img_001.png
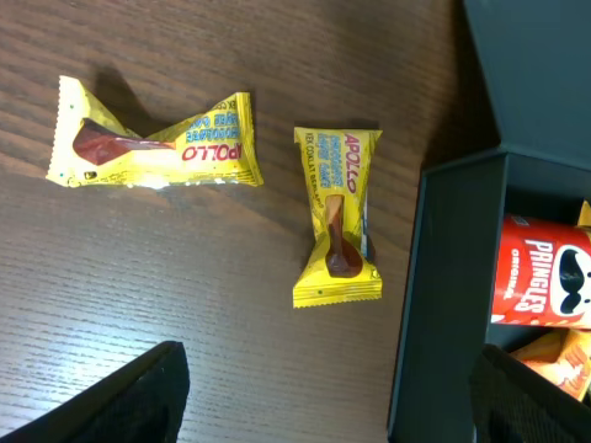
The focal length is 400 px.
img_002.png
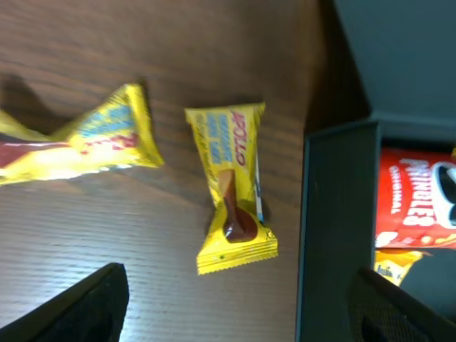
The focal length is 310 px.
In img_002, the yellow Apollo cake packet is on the left.
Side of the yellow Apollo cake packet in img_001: left.
